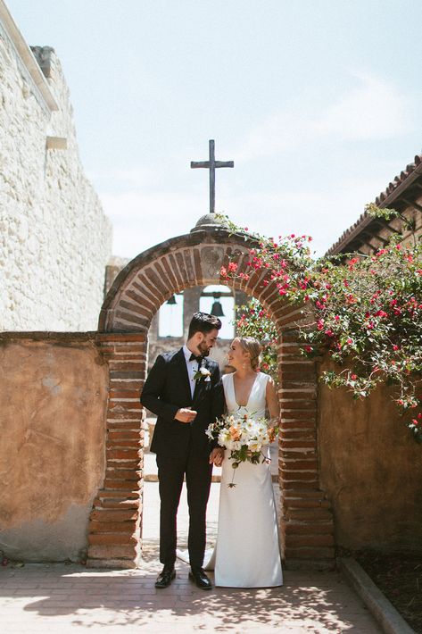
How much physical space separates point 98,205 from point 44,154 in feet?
13.8

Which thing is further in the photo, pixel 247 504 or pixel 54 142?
pixel 54 142

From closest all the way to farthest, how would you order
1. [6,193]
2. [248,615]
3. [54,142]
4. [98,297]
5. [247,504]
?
[248,615], [247,504], [6,193], [54,142], [98,297]

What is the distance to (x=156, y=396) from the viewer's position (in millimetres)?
4906

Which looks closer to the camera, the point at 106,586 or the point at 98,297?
the point at 106,586

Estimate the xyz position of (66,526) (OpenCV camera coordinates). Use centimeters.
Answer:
(-125, 181, 531)

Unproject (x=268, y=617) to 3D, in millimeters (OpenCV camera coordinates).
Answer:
(382, 1980, 4043)

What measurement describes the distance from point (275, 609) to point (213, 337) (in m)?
2.02

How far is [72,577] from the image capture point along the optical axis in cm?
487

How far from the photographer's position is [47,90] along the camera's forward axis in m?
8.21

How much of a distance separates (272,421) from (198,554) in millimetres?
1164

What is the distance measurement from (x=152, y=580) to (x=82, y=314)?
7.22m

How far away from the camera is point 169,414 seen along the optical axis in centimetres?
471

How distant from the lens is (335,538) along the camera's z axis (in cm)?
528

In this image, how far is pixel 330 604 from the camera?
4281 mm

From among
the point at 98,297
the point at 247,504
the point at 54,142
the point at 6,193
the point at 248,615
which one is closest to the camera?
the point at 248,615

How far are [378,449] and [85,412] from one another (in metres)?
2.61

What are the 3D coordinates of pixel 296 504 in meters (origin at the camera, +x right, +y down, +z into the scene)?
(0.74, 1.62, 5.27)

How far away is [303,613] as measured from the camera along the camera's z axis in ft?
13.5

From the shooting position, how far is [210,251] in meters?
5.57

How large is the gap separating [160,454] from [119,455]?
679 mm

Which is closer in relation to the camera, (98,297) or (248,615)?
(248,615)

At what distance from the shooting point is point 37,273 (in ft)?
27.3
